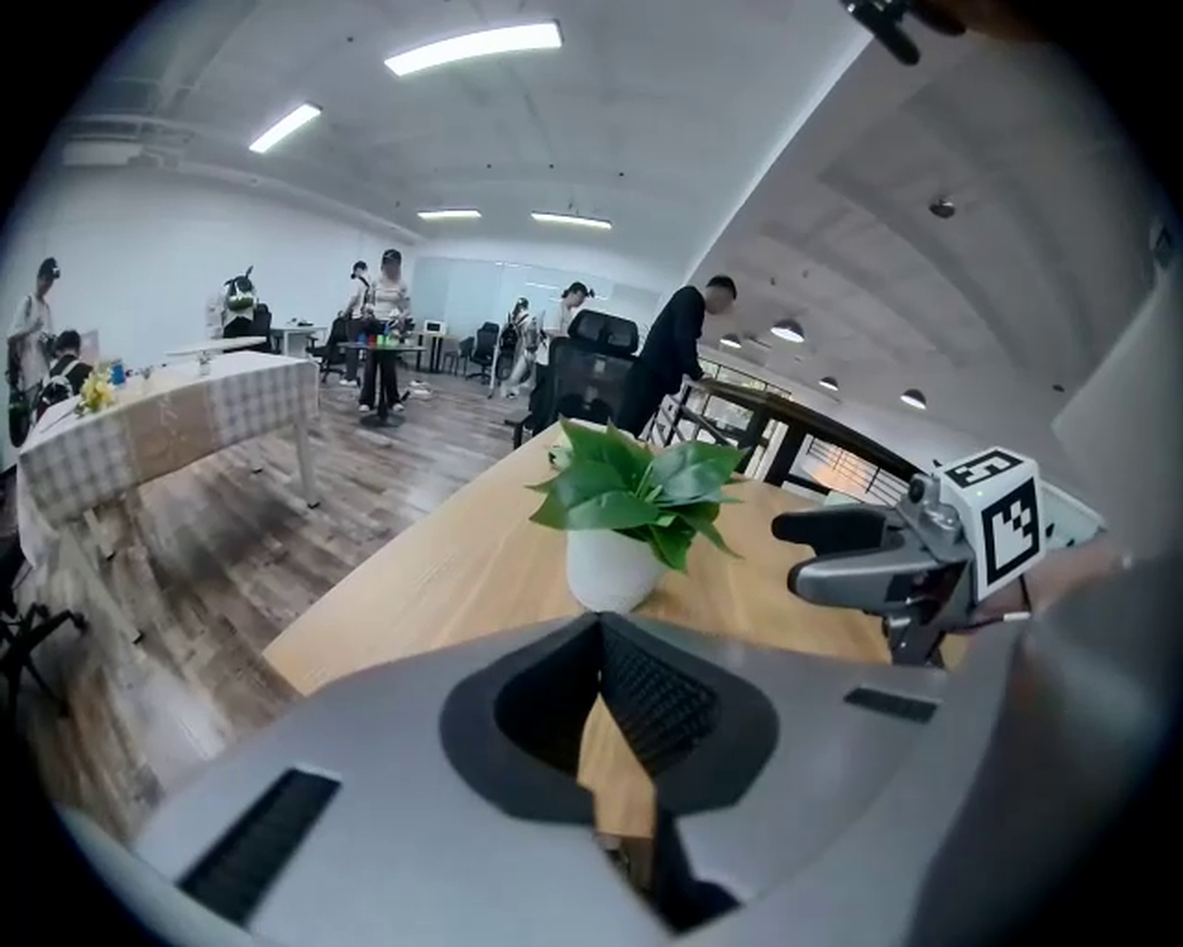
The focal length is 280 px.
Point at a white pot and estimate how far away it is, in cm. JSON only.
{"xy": [614, 570], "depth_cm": 20.6}
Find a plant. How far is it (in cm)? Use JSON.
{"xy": [662, 498], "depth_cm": 18.9}
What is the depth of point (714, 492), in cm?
18.0
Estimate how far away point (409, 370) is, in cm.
455.3
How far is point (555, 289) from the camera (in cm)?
468.9
